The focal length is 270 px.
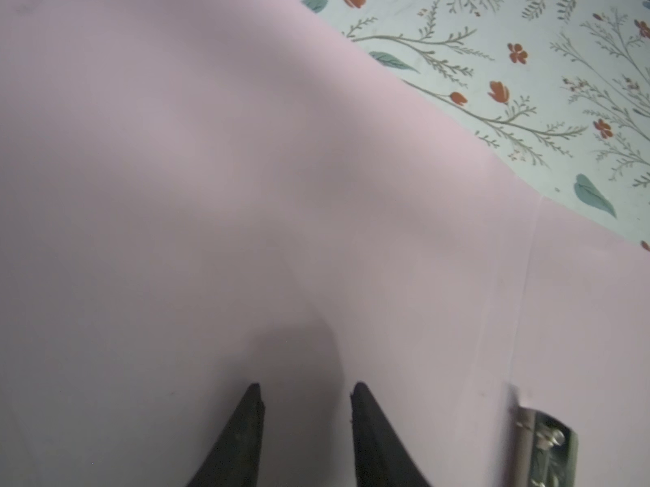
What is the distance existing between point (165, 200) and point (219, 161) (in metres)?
0.027

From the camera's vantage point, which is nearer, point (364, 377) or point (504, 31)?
point (364, 377)

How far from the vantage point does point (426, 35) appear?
17.6cm

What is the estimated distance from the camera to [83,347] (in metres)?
0.090

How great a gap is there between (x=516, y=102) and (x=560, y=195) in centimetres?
6.0

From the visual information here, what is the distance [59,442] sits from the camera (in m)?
0.083

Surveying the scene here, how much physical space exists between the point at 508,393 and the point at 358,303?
0.247 ft

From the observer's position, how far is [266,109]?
0.433ft

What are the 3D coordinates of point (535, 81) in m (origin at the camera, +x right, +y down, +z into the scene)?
(0.139, -0.101, 0.192)

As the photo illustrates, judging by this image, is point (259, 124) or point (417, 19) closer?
point (259, 124)

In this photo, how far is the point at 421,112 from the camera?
0.159 meters

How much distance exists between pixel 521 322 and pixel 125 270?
17.5 centimetres

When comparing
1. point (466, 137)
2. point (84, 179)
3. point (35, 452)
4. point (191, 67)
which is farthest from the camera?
point (466, 137)

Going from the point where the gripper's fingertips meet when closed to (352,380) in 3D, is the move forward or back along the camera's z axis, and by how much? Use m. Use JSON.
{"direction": "forward", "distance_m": 0.019}

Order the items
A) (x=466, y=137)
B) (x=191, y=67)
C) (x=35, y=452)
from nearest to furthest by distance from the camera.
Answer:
(x=35, y=452), (x=191, y=67), (x=466, y=137)

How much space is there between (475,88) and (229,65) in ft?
0.478

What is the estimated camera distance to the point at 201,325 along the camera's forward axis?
10.2 centimetres

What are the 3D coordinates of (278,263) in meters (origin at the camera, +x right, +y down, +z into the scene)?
(-0.020, 0.008, 0.116)

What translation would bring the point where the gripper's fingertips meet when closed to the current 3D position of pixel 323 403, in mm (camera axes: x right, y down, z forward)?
(7, 8, 14)

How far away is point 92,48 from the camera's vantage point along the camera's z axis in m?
0.115

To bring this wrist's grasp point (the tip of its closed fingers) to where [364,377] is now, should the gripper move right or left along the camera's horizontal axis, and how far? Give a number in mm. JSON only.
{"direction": "right", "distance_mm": 23}

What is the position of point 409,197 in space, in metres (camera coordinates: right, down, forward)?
(0.042, -0.021, 0.141)

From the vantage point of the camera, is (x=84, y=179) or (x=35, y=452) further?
(x=84, y=179)

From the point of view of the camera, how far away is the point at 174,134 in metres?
0.116

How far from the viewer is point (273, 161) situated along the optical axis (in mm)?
126

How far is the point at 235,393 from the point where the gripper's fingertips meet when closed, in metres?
0.027
